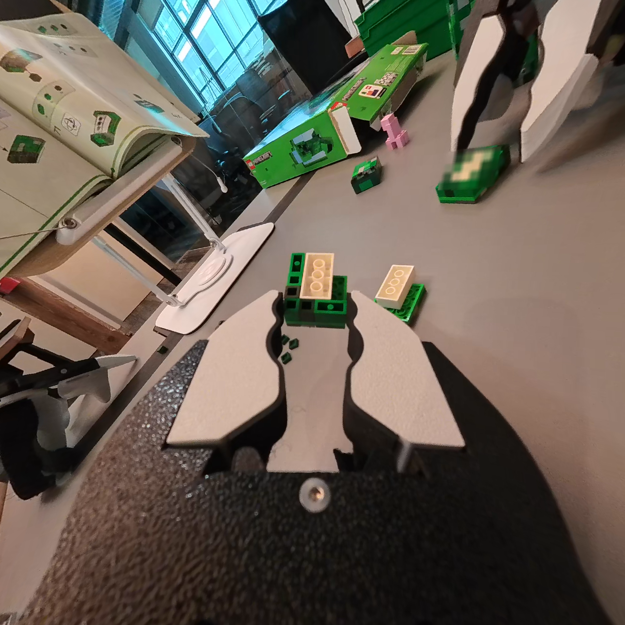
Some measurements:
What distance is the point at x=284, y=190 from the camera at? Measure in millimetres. 530
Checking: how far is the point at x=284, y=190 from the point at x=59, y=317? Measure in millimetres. 2151
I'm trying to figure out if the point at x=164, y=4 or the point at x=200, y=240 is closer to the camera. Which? point at x=200, y=240
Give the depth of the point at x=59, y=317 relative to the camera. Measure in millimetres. 1818
